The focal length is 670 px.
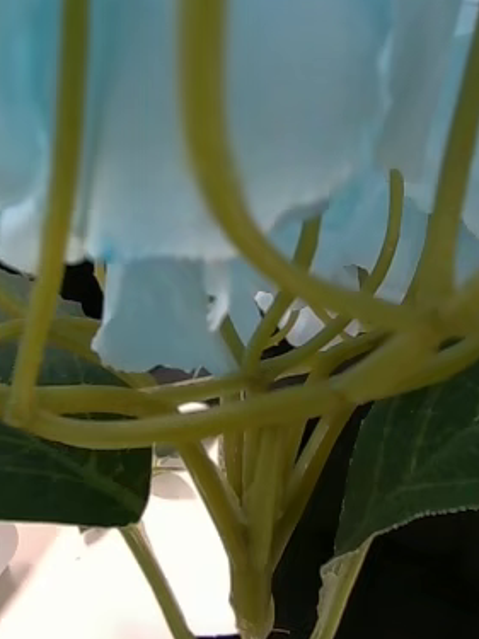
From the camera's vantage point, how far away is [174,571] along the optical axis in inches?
21.09

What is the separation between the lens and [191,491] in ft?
1.913

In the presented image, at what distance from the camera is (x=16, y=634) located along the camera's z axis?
544 mm

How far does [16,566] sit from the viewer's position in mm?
589

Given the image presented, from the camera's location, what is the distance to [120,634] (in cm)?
51.5

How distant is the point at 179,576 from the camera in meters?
0.532
